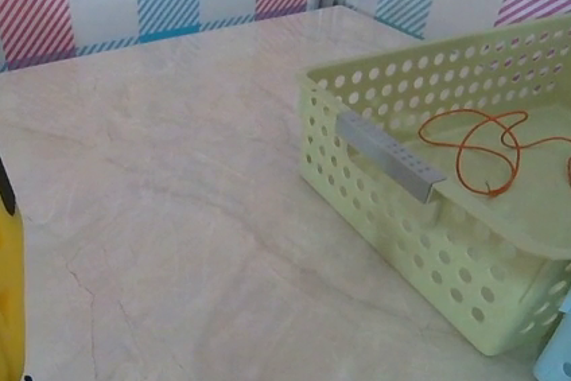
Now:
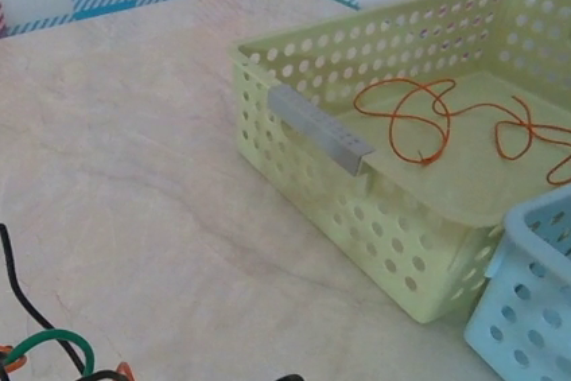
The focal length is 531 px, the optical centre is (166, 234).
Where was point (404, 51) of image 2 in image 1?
[473, 82]
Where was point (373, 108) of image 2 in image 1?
[439, 138]
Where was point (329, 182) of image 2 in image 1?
[395, 208]
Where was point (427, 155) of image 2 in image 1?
[495, 187]
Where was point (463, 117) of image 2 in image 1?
[534, 150]
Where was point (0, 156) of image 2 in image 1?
[68, 169]
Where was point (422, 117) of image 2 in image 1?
[490, 149]
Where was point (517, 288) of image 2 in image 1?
out of view
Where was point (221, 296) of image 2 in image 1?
[281, 316]
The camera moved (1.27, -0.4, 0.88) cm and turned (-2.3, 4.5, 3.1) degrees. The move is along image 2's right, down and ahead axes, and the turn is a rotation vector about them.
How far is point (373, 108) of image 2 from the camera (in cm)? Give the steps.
In image 1: (439, 138)
Lens distortion: small
Corrected for the turn = (439, 138) rotated by (2.3, -4.5, -3.1) degrees = (384, 106)
Parallax in x = 384 − 373 = 11 px
Pixels from centre = 384 − 166 = 218 px
Depth = (focal length × move right − pixels from centre × move ahead) ÷ parallax = (531 × 1.27 − 218 × 0.88) ÷ 11 = (674.37 − 191.84) ÷ 11 = 482.53 ÷ 11 = 43.9 cm
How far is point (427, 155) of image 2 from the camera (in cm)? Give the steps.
In image 1: (495, 187)
Lens distortion: small
Corrected for the turn = (495, 187) rotated by (2.3, -4.5, -3.1) degrees = (438, 152)
Parallax in x = 438 − 427 = 11 px
Pixels from centre = 438 − 166 = 272 px
Depth = (focal length × move right − pixels from centre × move ahead) ÷ parallax = (531 × 1.27 − 272 × 0.88) ÷ 11 = (674.37 − 239.36) ÷ 11 = 435.01 ÷ 11 = 39.5 cm
